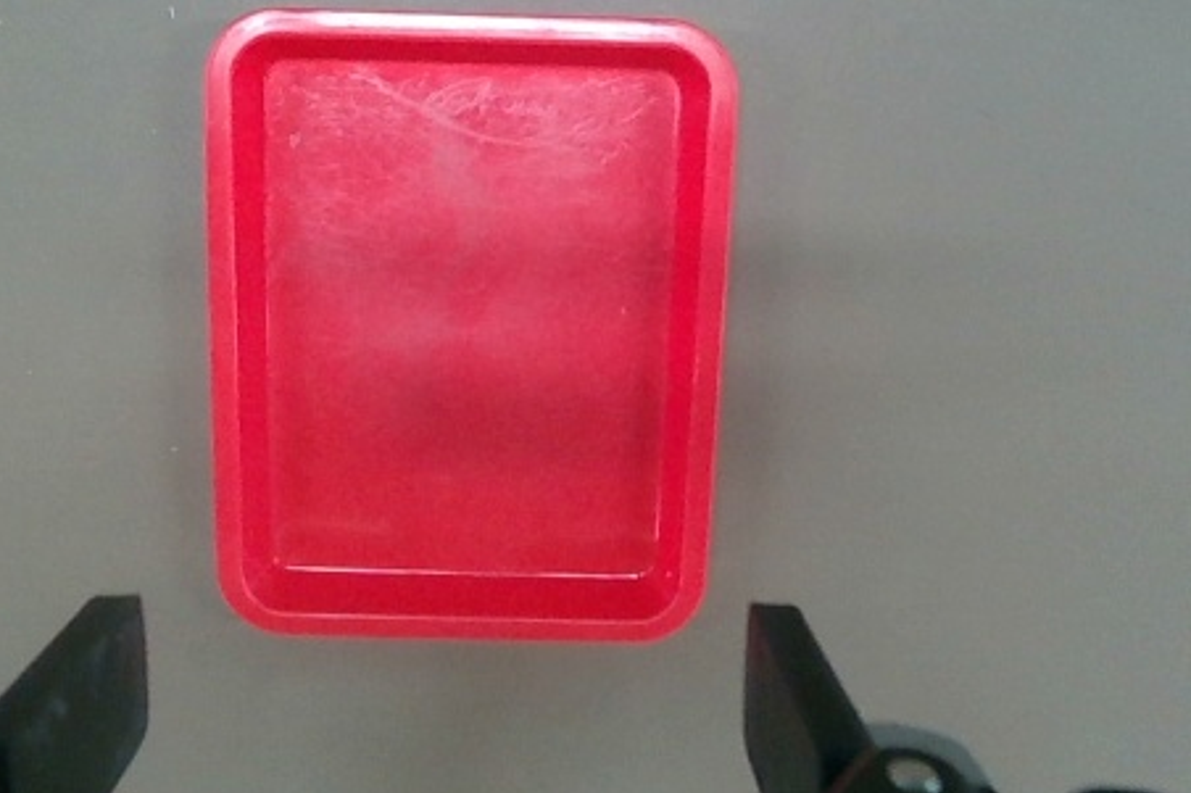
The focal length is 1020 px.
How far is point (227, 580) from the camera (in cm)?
54.9
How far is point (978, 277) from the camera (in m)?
0.556
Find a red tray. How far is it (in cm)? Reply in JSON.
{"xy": [235, 330], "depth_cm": 52.5}
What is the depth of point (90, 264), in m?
0.551
